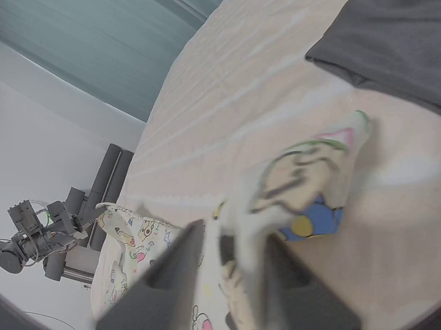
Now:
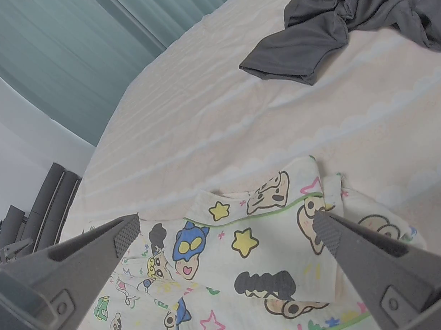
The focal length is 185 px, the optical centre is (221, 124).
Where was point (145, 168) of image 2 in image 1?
[172, 197]
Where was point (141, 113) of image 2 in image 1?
[177, 106]
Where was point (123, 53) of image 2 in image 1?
[163, 30]
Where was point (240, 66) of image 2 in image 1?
[309, 56]
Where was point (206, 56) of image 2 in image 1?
[250, 27]
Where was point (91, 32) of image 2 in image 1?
[126, 13]
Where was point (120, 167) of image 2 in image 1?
[153, 177]
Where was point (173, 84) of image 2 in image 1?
[210, 69]
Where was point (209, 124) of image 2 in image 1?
[251, 164]
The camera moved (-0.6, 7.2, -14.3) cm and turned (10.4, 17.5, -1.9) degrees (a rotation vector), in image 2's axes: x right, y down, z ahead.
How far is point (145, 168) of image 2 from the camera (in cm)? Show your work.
Match in image 1: (172, 197)
Lens distortion: too large to triangulate
Estimated depth: about 37.1 cm
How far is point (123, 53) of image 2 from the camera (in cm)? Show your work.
Match in image 1: (163, 30)
Lens distortion: too large to triangulate
Estimated depth: about 138.6 cm
